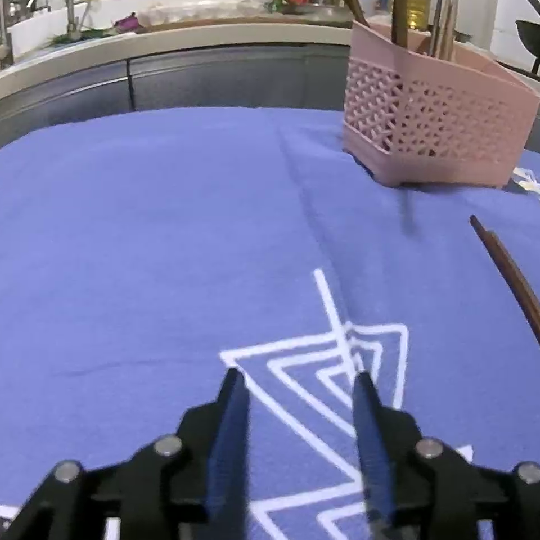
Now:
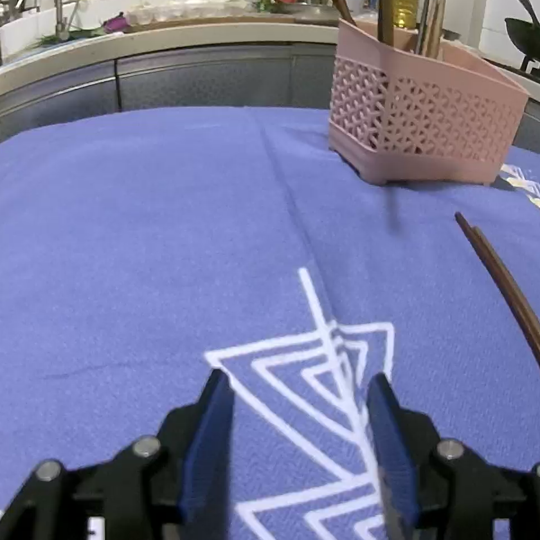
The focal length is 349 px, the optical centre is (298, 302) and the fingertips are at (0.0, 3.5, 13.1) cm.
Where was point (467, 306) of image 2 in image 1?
[481, 309]
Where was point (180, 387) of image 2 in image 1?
[197, 385]
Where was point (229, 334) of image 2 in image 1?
[246, 334]
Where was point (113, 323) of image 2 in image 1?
[129, 321]
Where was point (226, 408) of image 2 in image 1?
[243, 407]
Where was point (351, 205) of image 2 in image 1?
[366, 207]
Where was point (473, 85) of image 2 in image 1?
[486, 87]
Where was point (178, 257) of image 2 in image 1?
[195, 257]
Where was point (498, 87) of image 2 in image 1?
[510, 89]
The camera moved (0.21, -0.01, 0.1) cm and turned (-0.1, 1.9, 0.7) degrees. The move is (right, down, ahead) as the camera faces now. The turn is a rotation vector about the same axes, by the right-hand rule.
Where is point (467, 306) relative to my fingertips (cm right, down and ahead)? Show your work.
Match in image 1: (481, 309)
Lens distortion: too large to triangulate
Depth by eye ≈ 17.0 cm
Right of the camera ≈ 9.0 cm
Down from the camera ≈ 0.2 cm
Offset = (right, down, depth) − fingertips = (9.0, 0.2, 17.0) − (0.0, 3.5, 13.1) = (9.0, -3.3, 3.9) cm
Is that point where the fingertips would close? no
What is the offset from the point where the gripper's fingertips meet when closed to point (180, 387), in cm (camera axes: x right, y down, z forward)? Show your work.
Match in image 1: (197, 385)
Lens distortion: small
Corrected for the turn = (197, 385) rotated by (0.1, -1.9, -0.7) degrees = (185, 387)
Shift in x = 185 − 180 = 5 px, too small to triangulate
Depth by eye ≈ 12.5 cm
Right of the camera ≈ -4.5 cm
Down from the camera ≈ 3.2 cm
Offset = (right, down, depth) − fingertips = (-4.5, 3.2, 12.5) − (0.0, 3.5, 13.1) = (-4.5, -0.3, -0.6) cm
Is that point where the fingertips would close? maybe
